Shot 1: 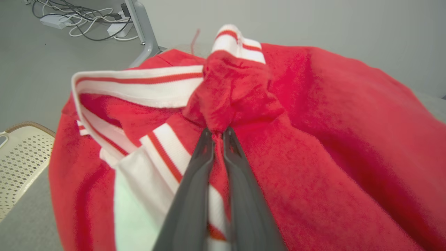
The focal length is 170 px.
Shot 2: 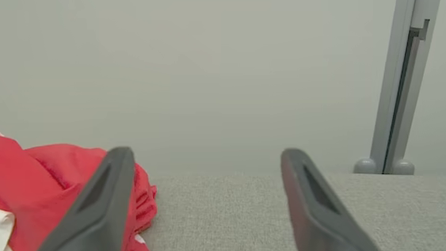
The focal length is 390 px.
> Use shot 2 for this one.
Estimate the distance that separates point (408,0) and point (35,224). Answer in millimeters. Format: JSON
{"estimate_mm": 629}
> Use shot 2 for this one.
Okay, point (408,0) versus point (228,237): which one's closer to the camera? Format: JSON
{"estimate": "point (228,237)"}
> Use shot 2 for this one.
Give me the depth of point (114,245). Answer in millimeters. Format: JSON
{"estimate_mm": 83}
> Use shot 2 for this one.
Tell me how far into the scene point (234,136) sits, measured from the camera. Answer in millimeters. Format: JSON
{"estimate_mm": 737}
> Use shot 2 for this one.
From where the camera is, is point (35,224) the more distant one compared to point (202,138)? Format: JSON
{"estimate": false}
